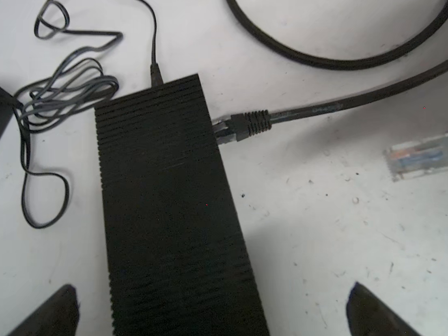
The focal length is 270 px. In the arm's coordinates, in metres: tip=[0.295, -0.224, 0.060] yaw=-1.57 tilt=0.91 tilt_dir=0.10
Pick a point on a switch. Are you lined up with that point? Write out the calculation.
Switch: at (171, 218)
Going straight down, the gripper lands at: (214, 294)
Error right in the picture ~ -0.021 m
Error up in the picture ~ 0.031 m
Picture right, in the arm's axes = (cos(yaw), sin(yaw)) = (cos(-1.57), sin(-1.57)) = (0.001, -1.000)
Picture up, in the arm's axes = (-sin(yaw), cos(yaw)) = (1.000, 0.001)
Move = error right * picture right + error up * picture up = -0.021 * (0.001, -1.000) + 0.031 * (1.000, 0.001) = (0.031, 0.021) m
Goal = tip + move = (0.295, -0.224) + (0.031, 0.021) = (0.326, -0.203) m
Length of the move = sqrt(0.031**2 + 0.021**2) = 0.037 m
Lined up (within 0.02 m)? 0.037 >= 0.02, so no
